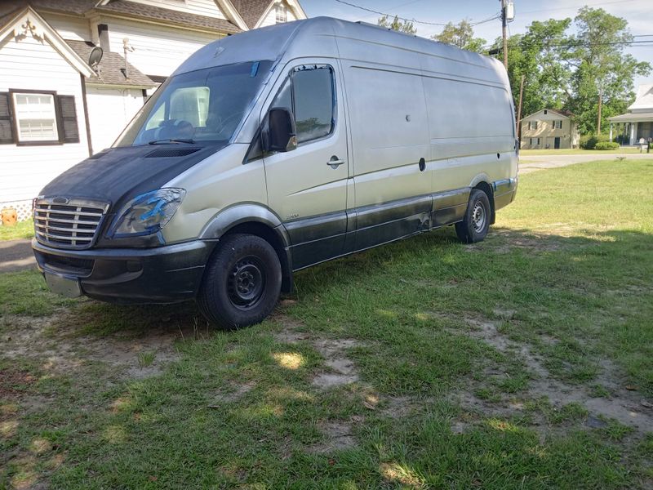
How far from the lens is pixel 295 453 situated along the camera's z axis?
2969mm

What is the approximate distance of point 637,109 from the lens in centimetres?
6694

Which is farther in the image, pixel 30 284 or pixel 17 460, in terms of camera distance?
pixel 30 284

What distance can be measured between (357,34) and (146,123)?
2.50m

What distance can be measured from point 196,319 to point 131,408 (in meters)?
1.75

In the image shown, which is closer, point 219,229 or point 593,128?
point 219,229

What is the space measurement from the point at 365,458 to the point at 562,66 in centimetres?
8209

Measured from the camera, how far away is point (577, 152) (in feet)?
161

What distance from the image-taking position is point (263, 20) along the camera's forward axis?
76.6ft

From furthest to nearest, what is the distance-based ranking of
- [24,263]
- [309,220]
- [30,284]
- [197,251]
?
[24,263] > [30,284] > [309,220] > [197,251]

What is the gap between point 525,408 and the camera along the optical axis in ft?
11.2

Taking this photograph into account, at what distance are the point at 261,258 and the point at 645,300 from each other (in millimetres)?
3769

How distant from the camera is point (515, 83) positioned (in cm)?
7212

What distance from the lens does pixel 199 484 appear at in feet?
9.00

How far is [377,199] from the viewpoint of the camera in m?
6.17

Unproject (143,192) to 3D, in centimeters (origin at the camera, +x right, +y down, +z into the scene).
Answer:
(-145, -42, 430)

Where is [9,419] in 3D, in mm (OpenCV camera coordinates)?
(-2010, 1105, 3453)

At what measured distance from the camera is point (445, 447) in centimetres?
296

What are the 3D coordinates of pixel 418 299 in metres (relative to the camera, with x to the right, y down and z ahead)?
(0.94, 0.55, 5.55)

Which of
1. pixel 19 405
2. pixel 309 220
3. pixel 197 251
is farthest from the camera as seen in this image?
pixel 309 220

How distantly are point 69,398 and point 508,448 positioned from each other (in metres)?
2.85

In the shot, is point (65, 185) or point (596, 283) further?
point (596, 283)

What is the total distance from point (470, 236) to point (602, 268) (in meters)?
2.07
